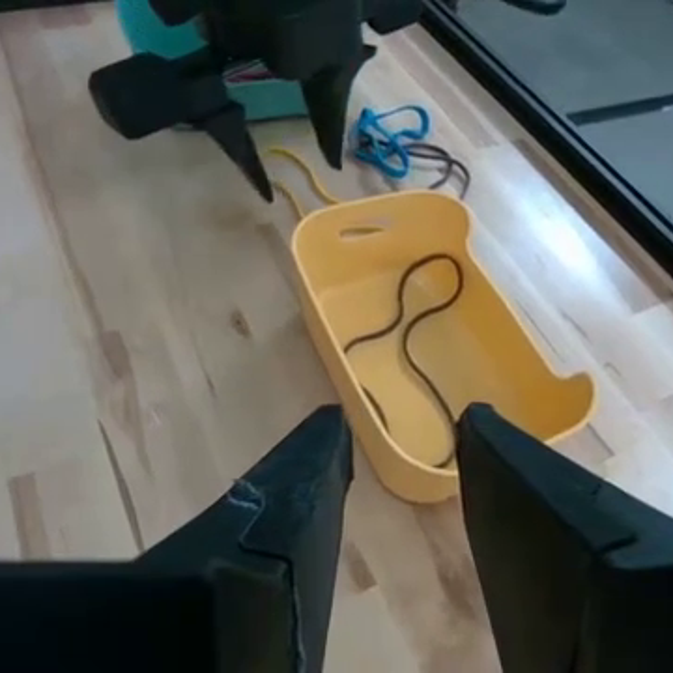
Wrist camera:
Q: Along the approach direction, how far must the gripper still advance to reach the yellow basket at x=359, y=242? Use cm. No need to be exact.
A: 24 centimetres
